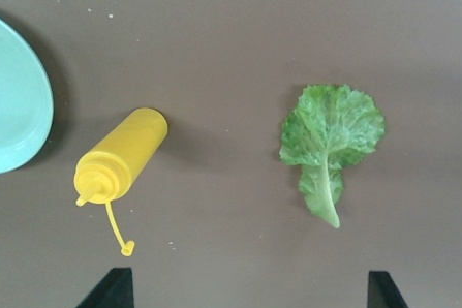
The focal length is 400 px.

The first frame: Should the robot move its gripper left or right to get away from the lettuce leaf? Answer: left
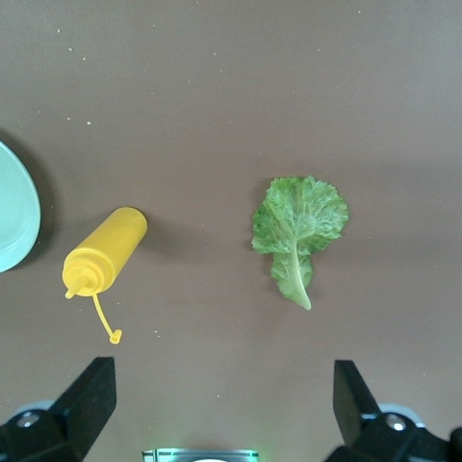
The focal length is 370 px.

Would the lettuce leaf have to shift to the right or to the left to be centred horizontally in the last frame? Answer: left
